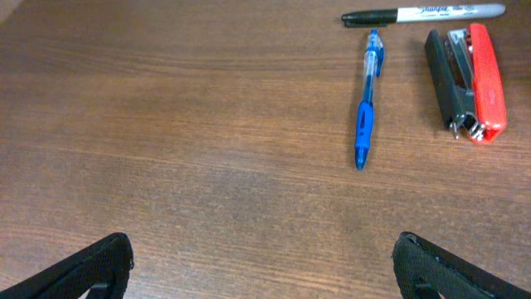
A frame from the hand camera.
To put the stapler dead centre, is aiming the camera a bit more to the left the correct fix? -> no
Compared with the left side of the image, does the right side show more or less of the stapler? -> more
